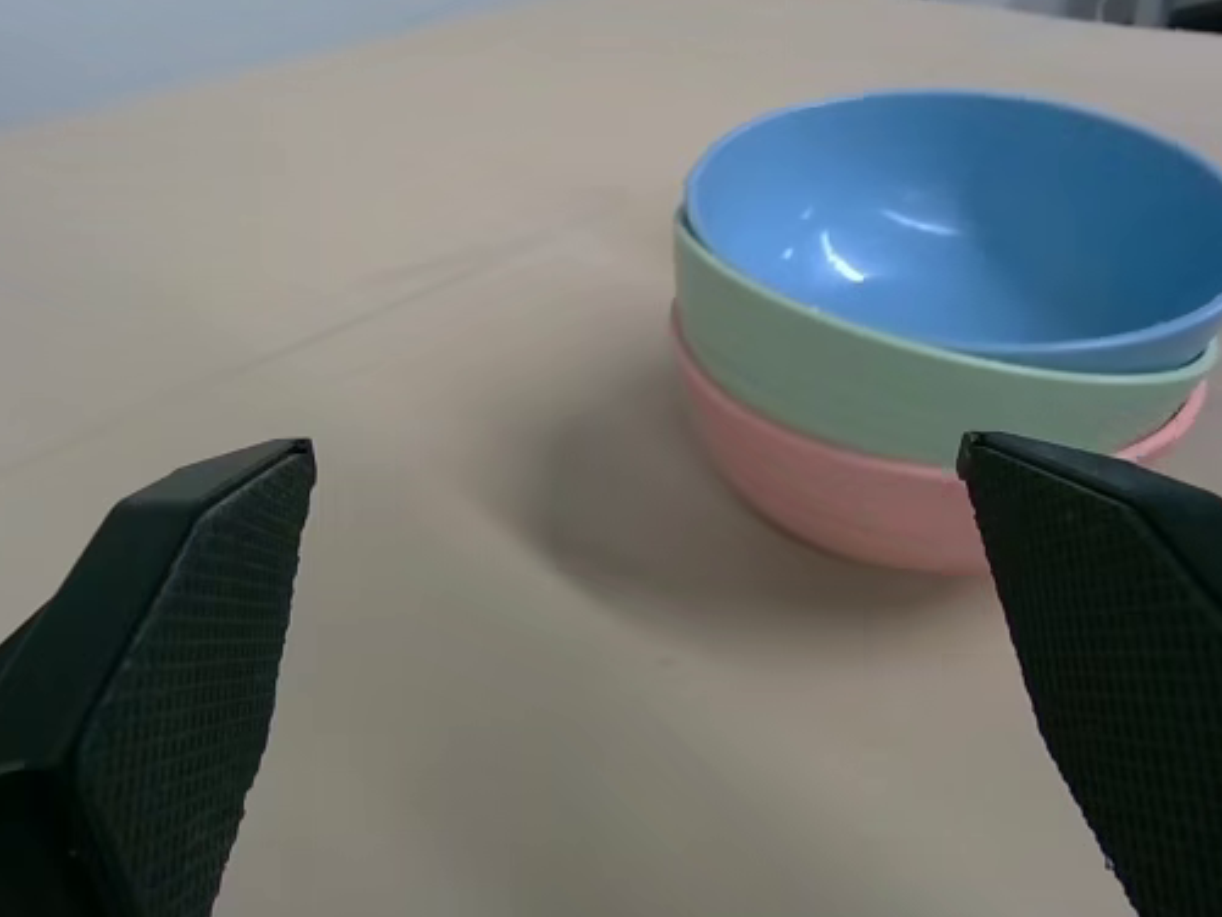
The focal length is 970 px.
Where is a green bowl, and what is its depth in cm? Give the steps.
Position in the image: (852, 386)
Endpoints: (680, 312), (1159, 425)
Apparent size = sqrt((1159 - 680)**2 + (425 - 312)**2) = 492 px
Physical size ~ 11.2 cm
Depth = focal length * physical size / apparent size = 970 * 11.2 / 492 = 22.1 cm
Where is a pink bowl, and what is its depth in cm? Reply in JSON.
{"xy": [869, 491], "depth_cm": 22.3}
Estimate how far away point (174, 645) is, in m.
0.067
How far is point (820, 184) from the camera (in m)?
0.300
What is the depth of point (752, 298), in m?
0.218
